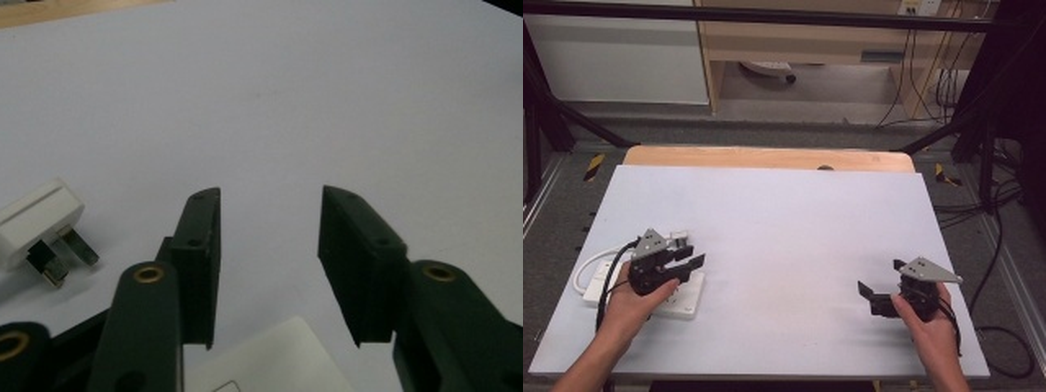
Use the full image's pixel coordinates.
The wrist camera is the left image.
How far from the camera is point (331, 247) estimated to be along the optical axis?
98 mm

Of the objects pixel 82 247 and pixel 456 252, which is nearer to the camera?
pixel 82 247

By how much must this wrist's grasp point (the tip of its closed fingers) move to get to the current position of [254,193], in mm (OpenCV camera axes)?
(-5, -9, 89)

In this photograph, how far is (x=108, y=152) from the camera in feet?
0.672

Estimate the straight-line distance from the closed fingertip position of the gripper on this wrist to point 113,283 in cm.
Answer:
8.3

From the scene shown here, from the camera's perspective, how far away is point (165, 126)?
229 mm

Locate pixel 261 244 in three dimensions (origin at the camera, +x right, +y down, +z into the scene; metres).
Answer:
(-0.001, 0.024, 0.180)

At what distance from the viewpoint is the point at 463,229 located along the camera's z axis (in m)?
0.211

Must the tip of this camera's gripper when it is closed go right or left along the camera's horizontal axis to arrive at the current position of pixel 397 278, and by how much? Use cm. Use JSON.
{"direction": "right", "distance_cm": 2.7}

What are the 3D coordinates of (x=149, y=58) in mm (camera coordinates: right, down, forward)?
(-91, -112, 281)

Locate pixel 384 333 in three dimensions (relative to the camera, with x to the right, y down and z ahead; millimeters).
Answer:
(26, 30, 79)

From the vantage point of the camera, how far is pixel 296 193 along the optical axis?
0.208 metres

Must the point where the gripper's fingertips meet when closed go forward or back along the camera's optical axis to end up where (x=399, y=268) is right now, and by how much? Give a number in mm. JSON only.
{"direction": "back", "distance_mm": 40}

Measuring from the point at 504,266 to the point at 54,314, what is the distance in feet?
0.728

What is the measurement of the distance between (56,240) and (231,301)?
8.0 cm

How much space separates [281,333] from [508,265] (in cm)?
14.5

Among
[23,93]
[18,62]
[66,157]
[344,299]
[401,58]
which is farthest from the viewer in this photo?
[401,58]

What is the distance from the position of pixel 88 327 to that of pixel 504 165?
28.2 centimetres

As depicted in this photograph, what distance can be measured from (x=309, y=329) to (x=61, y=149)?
17.0 centimetres

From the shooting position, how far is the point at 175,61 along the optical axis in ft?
0.934

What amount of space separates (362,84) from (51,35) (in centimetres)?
26.4

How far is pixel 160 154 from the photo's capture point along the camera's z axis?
0.210 meters

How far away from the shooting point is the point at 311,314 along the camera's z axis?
160 millimetres

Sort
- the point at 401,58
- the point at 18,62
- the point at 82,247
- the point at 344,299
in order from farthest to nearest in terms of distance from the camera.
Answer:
the point at 401,58 → the point at 18,62 → the point at 82,247 → the point at 344,299

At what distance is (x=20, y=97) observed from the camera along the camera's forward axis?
0.225 metres

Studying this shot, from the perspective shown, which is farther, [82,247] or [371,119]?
[371,119]

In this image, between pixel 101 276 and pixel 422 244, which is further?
pixel 422 244
